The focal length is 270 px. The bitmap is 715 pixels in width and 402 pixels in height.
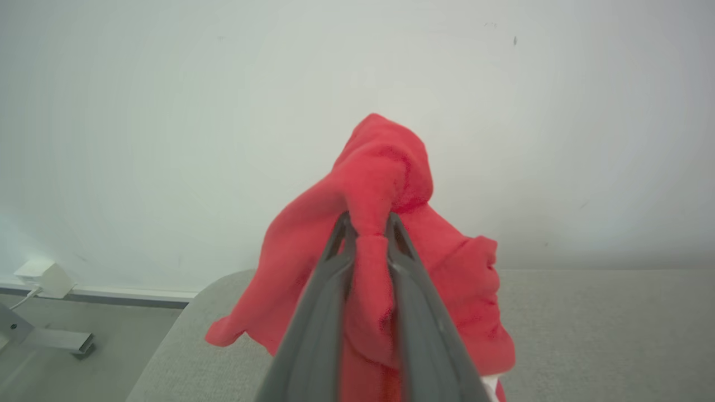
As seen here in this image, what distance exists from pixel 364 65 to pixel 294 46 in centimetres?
9.0

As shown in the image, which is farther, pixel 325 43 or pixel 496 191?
pixel 496 191

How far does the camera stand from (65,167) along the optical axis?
0.449m

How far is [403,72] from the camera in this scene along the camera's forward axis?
13.38 inches

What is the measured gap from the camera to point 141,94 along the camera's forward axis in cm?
36.7

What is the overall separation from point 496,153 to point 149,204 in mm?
583

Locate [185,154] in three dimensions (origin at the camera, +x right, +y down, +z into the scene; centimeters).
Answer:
(-26.6, -9.1, 40.8)

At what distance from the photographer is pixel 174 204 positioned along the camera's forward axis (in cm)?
45.9

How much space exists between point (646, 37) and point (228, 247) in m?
0.698

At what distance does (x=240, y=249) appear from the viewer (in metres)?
0.510

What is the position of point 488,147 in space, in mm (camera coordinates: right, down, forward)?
(192, -96, 389)

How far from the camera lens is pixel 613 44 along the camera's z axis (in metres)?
0.310

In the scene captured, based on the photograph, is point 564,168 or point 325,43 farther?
point 564,168

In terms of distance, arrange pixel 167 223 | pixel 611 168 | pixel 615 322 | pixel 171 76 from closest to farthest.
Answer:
pixel 615 322
pixel 171 76
pixel 611 168
pixel 167 223

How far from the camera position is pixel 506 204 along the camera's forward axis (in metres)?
0.440

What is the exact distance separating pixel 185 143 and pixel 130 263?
36.9 cm

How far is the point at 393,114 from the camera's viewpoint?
0.368 m
